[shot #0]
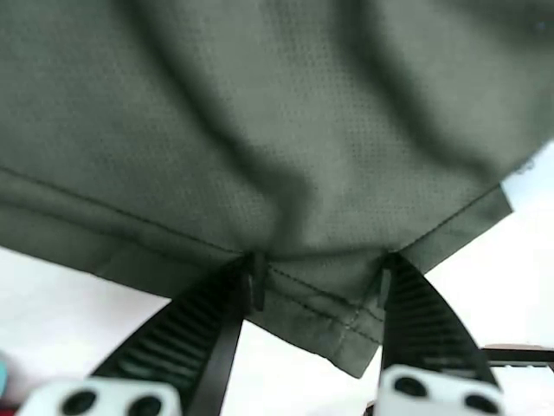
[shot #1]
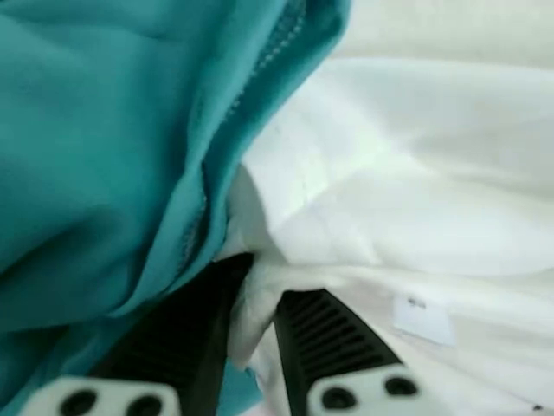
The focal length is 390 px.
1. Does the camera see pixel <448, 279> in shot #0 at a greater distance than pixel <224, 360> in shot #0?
yes
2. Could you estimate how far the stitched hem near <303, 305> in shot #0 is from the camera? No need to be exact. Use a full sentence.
Measured from the camera, the stitched hem near <303, 305> in shot #0 is 14 cm away.
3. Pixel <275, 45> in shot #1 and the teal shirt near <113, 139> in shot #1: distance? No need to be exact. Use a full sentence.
Pixel <275, 45> in shot #1 and the teal shirt near <113, 139> in shot #1 are 4 cm apart.
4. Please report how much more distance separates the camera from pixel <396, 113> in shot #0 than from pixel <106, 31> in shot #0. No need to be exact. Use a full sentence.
The extra depth of pixel <396, 113> in shot #0 over pixel <106, 31> in shot #0 is 2 cm.
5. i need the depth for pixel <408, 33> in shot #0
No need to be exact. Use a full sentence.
Along the camera's viewing axis, pixel <408, 33> in shot #0 is 9 cm out.
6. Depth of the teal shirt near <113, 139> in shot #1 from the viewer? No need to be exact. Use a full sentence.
Looking through the camera, the teal shirt near <113, 139> in shot #1 is about 8 cm away.
